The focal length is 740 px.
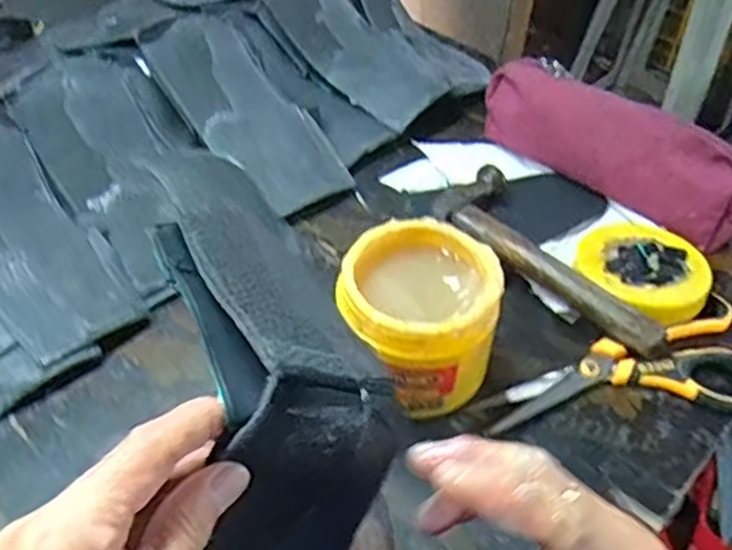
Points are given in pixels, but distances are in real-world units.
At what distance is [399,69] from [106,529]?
0.514 meters

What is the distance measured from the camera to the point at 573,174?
59.5 centimetres

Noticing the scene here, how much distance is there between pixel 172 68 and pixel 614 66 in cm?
177.3

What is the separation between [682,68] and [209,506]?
1853mm

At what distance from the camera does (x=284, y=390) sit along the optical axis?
260mm

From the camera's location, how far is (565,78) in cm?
59.3

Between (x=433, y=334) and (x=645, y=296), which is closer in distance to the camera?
(x=433, y=334)

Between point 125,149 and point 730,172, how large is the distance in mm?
443

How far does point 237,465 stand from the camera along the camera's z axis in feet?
0.890

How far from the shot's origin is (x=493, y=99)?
2.046 ft

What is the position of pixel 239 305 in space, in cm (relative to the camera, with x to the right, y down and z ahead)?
(-4.8, 1.2, 28.3)

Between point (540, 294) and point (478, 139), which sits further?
point (478, 139)

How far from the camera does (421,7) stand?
1942 millimetres

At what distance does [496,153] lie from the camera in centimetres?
63.1

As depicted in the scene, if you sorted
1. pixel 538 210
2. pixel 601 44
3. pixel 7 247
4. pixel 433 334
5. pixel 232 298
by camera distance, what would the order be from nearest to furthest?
pixel 232 298 < pixel 433 334 < pixel 7 247 < pixel 538 210 < pixel 601 44

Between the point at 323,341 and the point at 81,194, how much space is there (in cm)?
32.0

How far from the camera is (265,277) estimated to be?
1.026ft

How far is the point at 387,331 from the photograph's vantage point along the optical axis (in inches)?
15.81

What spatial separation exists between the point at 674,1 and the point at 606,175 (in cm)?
156.2

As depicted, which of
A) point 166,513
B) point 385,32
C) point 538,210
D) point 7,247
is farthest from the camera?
point 385,32

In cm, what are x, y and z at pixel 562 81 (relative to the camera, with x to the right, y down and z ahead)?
(15.7, -15.5, 59.3)

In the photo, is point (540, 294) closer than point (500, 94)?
Yes

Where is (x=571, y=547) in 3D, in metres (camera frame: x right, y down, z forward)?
(0.073, 0.096, 0.263)
